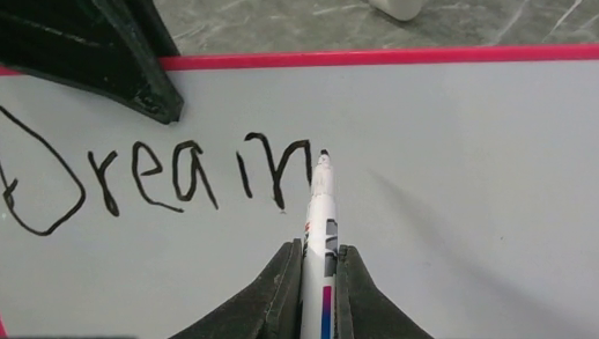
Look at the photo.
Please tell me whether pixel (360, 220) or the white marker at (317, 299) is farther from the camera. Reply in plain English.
Of pixel (360, 220) and the white marker at (317, 299), the more remote from the camera is pixel (360, 220).
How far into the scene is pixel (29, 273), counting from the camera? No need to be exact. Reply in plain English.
The distance between the lens and pixel (29, 273) is 283 mm.
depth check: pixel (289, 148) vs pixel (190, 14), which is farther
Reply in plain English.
Comparing how far pixel (289, 148) and pixel (190, 14) are from the camera, the farther is pixel (190, 14).
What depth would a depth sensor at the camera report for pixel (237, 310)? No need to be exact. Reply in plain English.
Relative to the camera, pixel (237, 310) sits at a depth of 94 mm.
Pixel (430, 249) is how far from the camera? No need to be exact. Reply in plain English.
Relative to the camera, pixel (430, 249) sits at a depth of 230 mm.
